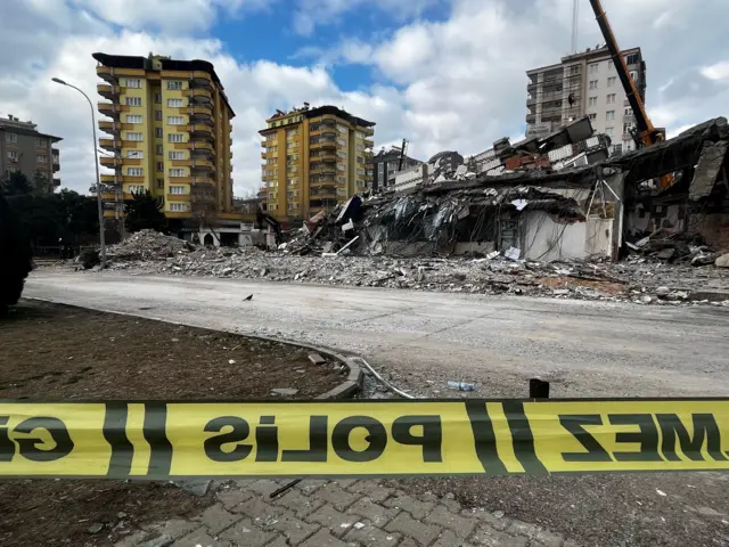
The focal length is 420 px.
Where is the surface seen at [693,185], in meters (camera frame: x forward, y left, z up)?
(18.05, -14.08, 3.78)

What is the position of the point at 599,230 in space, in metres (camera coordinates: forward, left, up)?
(20.72, -11.57, 2.10)

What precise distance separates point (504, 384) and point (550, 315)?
5.25 meters

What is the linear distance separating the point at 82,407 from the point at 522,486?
8.27ft

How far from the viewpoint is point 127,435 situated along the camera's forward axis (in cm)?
201

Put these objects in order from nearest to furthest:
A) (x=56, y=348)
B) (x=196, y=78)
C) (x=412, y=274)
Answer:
(x=56, y=348) < (x=412, y=274) < (x=196, y=78)

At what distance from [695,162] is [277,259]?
69.6ft

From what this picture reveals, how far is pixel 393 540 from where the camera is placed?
2.11 metres

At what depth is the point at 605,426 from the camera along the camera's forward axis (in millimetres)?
2074

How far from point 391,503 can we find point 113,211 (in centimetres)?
7369

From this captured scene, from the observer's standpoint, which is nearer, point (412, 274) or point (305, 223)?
point (412, 274)

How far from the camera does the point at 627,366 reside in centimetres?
527

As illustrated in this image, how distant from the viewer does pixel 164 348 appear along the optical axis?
5660 mm

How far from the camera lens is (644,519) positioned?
2.31 meters

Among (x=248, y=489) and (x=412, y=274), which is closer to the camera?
(x=248, y=489)

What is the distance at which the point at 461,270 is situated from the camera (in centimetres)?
1642

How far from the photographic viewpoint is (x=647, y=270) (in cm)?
1588

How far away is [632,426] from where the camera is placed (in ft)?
6.83

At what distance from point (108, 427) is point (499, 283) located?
1302 centimetres

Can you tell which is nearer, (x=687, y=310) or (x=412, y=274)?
(x=687, y=310)

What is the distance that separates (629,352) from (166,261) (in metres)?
26.8

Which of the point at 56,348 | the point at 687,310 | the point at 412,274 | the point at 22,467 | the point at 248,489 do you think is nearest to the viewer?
the point at 22,467

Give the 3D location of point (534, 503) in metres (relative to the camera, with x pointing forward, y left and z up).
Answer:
(2.43, -0.98, -1.33)
